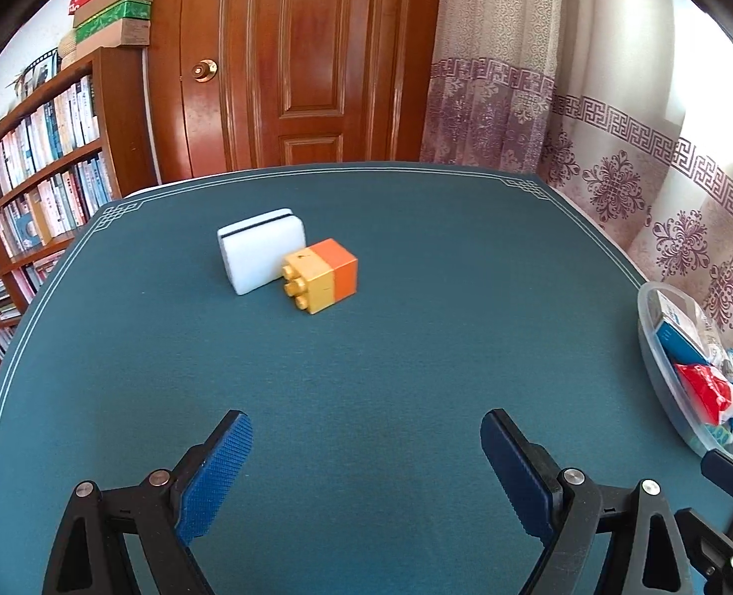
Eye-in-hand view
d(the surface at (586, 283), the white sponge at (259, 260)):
0.313 m
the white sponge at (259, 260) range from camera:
0.208 m
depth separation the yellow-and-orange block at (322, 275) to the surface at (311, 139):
0.634 m
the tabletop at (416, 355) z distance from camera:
0.189 m
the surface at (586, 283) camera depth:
0.264 m
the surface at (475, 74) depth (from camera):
0.444 m
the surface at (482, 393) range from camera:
0.170 m
